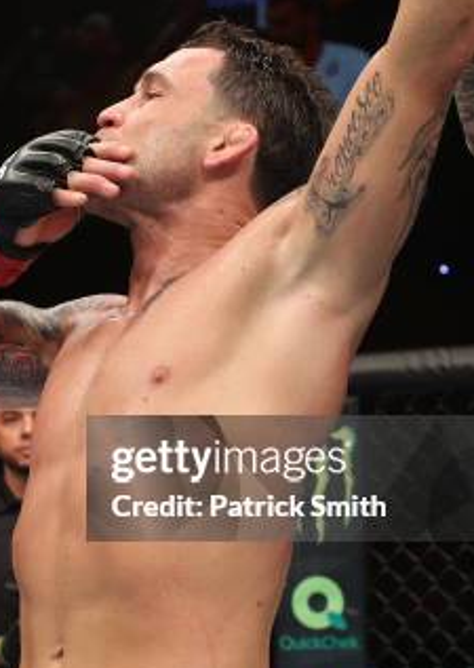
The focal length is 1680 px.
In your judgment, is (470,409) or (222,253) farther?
(470,409)

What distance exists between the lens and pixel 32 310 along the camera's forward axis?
83.6 inches

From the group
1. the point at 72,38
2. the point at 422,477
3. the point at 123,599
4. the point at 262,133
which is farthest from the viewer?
the point at 72,38

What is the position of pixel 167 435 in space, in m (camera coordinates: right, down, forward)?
(-0.07, 0.10, 1.71)

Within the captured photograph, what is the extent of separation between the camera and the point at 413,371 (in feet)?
10.2

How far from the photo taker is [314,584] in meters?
3.06

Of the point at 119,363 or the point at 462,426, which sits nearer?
the point at 119,363

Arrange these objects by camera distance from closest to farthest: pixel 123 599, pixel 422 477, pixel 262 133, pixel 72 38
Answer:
pixel 123 599
pixel 262 133
pixel 422 477
pixel 72 38

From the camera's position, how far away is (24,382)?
2100mm

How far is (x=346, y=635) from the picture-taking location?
9.97 feet

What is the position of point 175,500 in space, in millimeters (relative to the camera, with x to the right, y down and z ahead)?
(-61, 166, 1689)

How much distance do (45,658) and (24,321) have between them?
523mm

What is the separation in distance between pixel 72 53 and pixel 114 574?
16.9 ft

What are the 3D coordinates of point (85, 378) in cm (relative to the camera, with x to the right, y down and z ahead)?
(-17, 5, 184)

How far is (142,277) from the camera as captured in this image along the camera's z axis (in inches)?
76.7

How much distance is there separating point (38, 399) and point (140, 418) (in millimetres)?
400

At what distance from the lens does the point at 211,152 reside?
1.93 m

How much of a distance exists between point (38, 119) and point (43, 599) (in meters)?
5.04

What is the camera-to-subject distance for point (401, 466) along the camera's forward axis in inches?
114

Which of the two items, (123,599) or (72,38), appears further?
(72,38)

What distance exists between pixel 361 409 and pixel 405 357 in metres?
0.30

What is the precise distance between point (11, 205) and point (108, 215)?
0.13m

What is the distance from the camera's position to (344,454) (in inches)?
119
